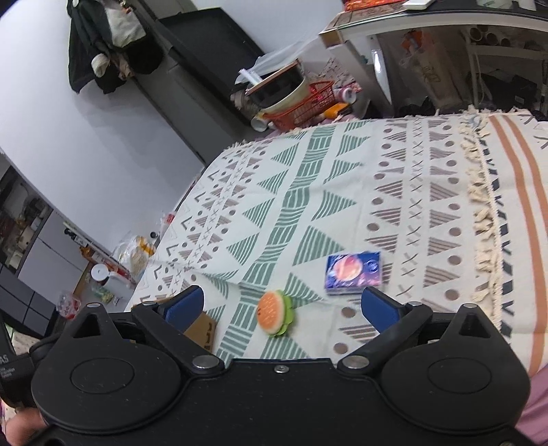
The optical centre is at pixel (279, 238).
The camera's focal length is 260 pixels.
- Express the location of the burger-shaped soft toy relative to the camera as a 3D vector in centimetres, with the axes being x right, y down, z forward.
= (-0.9, 10.8, 31.6)
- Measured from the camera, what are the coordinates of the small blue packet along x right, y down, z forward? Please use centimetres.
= (8.4, 5.9, 30.7)
